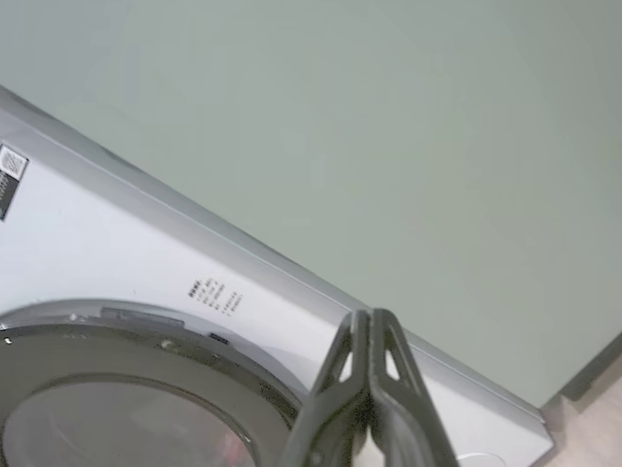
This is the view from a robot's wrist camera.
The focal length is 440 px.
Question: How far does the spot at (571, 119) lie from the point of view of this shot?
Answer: Around 16.5 inches.

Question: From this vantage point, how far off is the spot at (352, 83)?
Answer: Somewhere near 16.3 inches.

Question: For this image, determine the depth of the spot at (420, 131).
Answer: The depth is 16.8 inches.

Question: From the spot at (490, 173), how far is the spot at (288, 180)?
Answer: Straight line: 8.0 inches.

